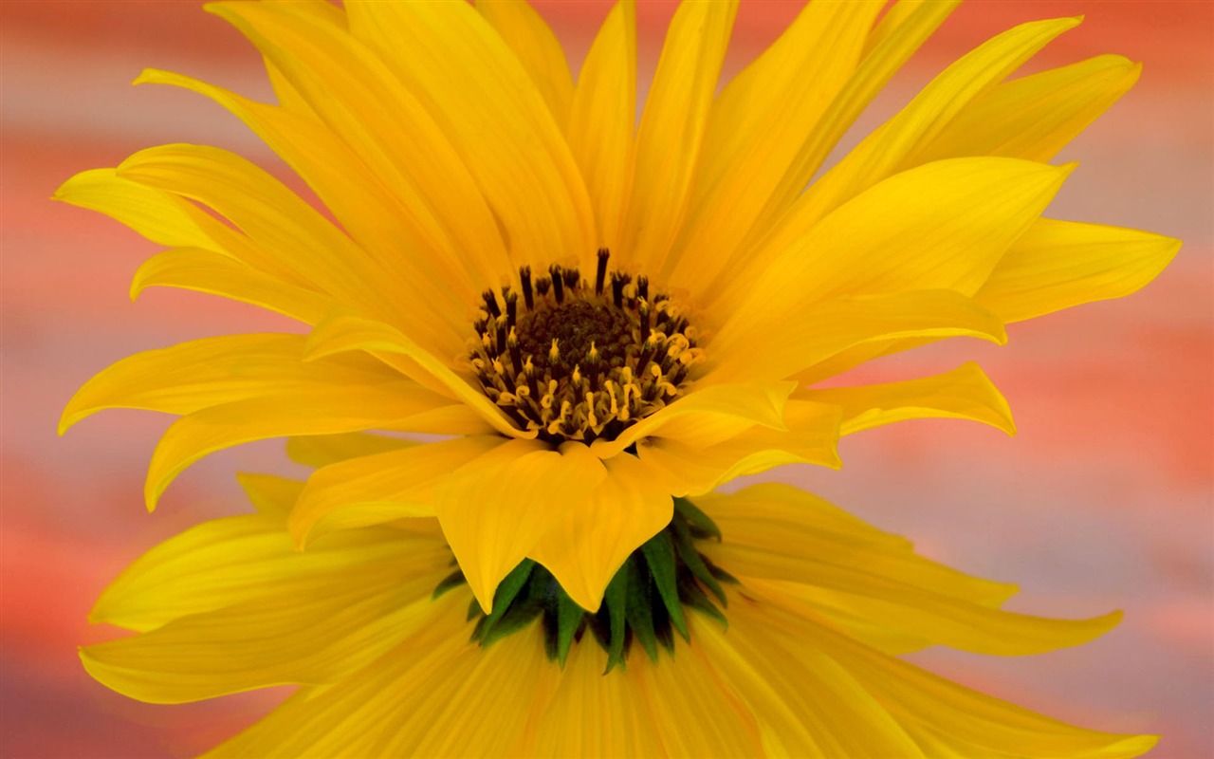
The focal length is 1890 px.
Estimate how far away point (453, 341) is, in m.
0.152
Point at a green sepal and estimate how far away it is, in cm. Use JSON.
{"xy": [616, 615], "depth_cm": 13.6}
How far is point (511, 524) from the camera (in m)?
0.117
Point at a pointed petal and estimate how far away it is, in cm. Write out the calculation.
Pixel: (906, 238)
Edge pixels: (714, 342), (1069, 170)
Span in pixels = sqrt((1069 - 714)^2 + (342 - 170)^2) = 394 px
Actual span ≈ 2.7 cm
Depth = focal length * actual span / span in pixels = 1890 * 2.7 / 394 = 13.0 cm
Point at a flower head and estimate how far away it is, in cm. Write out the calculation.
Pixel: (584, 664)
Edge pixels: (96, 620), (1152, 737)
Span in pixels = sqrt((1152 - 96)^2 + (737 - 620)^2) = 1062 px
Actual span ≈ 7.8 cm
Depth = focal length * actual span / span in pixels = 1890 * 7.8 / 1062 = 13.9 cm
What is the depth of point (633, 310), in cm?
15.3
